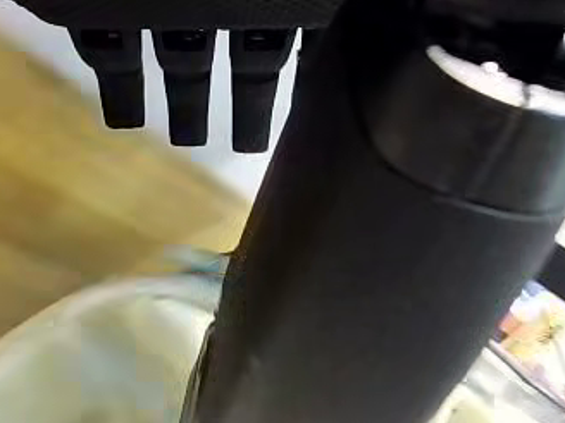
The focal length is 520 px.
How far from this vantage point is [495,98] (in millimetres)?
51

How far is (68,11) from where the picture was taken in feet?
0.237

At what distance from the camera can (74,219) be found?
0.691 feet

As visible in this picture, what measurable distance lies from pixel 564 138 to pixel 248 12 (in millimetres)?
41

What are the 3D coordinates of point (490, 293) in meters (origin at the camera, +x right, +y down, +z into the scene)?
(0.024, 0.009, 0.067)

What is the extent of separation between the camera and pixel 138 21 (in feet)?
0.247

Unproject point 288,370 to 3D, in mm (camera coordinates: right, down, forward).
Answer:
(1, 23, 79)

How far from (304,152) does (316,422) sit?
0.152 feet

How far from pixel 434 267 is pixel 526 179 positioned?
1.4cm

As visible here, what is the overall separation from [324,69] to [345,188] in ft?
0.045

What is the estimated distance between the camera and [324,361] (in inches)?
3.01

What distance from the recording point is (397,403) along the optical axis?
0.269 feet

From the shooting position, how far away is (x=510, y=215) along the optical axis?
0.195 ft

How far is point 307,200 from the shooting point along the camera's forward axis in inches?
2.53

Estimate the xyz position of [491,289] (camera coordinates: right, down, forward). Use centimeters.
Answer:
(2.4, 0.9, 6.7)

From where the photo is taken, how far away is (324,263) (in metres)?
0.066
